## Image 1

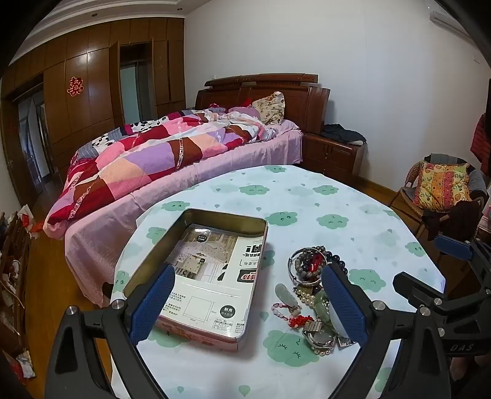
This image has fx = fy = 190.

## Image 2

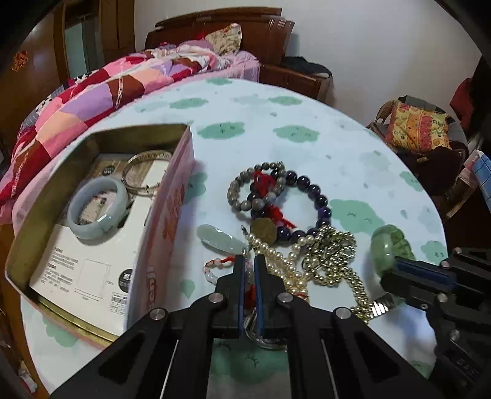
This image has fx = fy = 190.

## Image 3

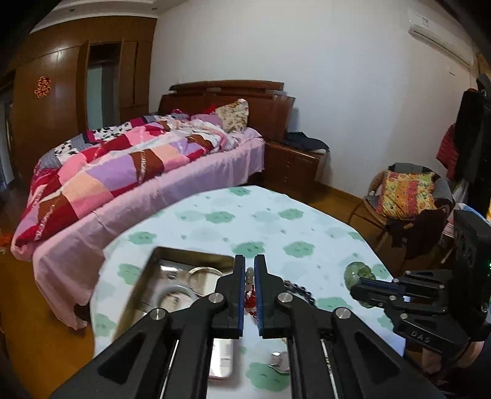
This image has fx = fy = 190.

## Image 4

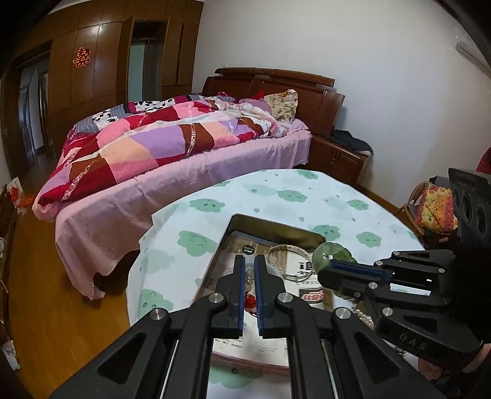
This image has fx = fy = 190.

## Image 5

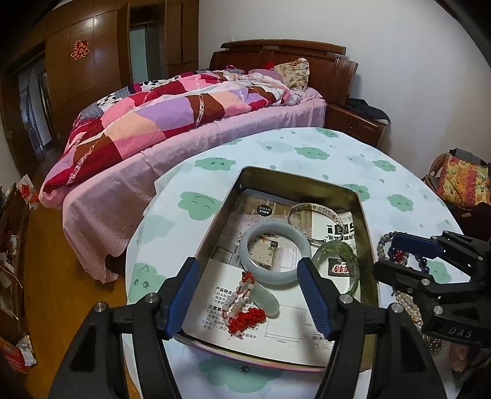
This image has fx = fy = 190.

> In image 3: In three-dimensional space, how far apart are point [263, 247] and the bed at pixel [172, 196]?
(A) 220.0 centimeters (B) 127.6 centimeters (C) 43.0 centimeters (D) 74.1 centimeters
(D) 74.1 centimeters
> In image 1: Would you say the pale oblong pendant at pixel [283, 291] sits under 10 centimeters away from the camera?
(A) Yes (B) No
(B) No
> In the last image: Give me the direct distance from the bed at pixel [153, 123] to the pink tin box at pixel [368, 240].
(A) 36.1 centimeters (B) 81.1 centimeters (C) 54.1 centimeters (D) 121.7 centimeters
(B) 81.1 centimeters
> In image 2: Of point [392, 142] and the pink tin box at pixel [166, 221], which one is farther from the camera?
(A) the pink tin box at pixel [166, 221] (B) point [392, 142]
(B) point [392, 142]
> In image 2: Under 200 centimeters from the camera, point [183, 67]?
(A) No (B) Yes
(B) Yes
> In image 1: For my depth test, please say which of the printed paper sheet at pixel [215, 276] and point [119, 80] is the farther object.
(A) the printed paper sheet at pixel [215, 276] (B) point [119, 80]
(B) point [119, 80]
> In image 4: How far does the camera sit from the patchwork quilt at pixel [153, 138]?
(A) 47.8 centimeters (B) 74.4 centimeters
(B) 74.4 centimeters
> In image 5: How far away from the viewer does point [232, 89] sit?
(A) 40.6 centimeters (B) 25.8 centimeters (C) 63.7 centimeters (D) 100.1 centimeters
(D) 100.1 centimeters
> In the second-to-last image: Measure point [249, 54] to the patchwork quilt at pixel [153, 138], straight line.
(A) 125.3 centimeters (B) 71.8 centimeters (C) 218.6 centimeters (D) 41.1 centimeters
(C) 218.6 centimeters
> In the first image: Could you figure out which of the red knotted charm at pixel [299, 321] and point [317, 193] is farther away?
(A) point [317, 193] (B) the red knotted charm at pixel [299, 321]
(A) point [317, 193]
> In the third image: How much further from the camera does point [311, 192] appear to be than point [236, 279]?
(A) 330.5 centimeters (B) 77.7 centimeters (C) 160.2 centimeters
(C) 160.2 centimeters
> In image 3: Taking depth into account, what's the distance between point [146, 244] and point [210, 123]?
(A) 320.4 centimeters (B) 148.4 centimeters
(B) 148.4 centimeters
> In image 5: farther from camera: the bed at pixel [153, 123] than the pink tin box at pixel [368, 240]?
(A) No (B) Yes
(B) Yes
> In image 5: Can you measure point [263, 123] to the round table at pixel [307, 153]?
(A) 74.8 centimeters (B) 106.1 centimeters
(A) 74.8 centimeters
